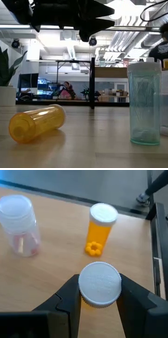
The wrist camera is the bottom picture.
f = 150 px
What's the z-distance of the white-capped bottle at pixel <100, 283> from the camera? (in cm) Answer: 9.1
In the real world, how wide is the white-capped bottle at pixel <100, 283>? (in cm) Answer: 2.5
